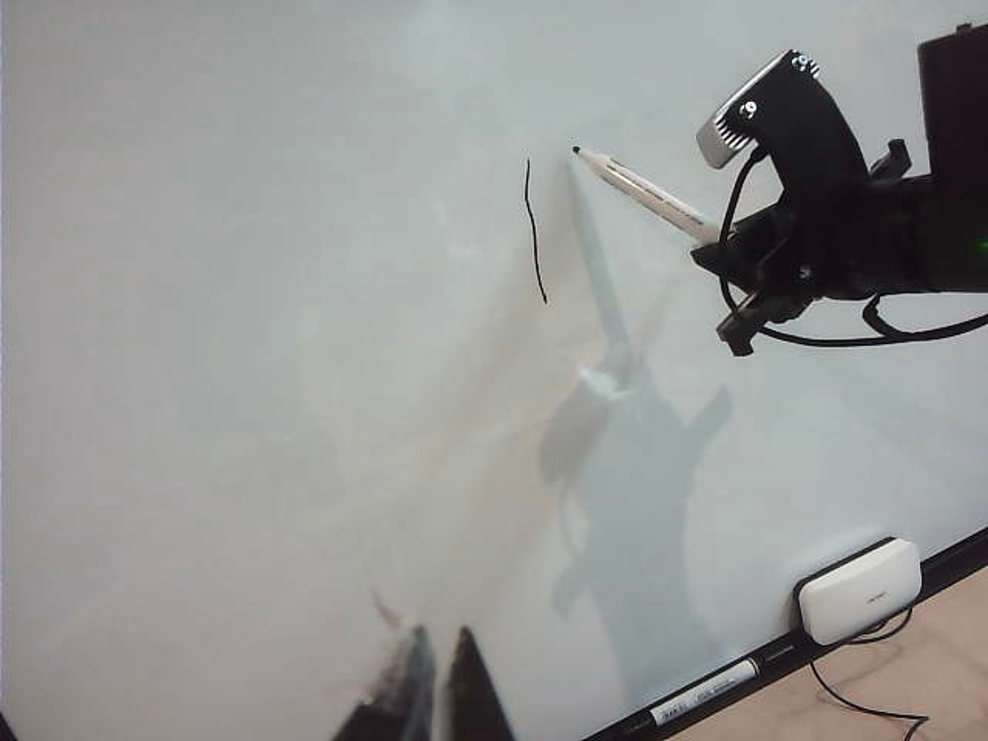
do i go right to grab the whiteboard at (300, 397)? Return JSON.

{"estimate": false}

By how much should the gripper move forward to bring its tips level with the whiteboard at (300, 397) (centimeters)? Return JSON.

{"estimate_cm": 34.6}

